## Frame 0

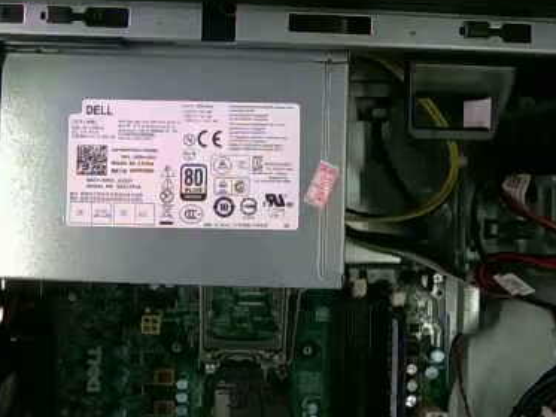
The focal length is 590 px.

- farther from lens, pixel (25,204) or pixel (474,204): Pixel (474,204)
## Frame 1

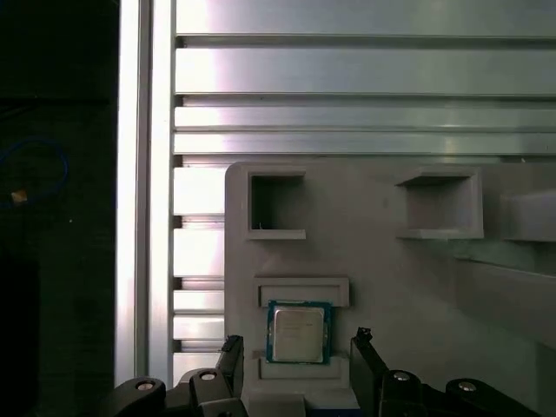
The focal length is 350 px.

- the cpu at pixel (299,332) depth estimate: 20.1 cm
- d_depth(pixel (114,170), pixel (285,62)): 85.7 cm
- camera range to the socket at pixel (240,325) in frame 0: 34.1 cm
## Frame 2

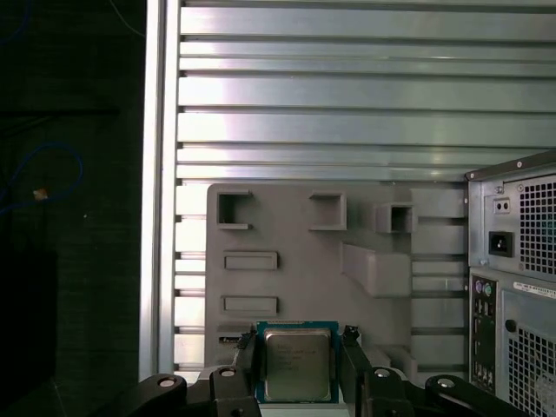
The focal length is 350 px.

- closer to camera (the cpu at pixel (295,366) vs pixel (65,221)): The cpu at pixel (295,366)
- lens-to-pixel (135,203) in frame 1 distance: 22.4 cm
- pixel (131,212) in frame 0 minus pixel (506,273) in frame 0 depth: -9.0 cm
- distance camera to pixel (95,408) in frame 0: 33.3 cm
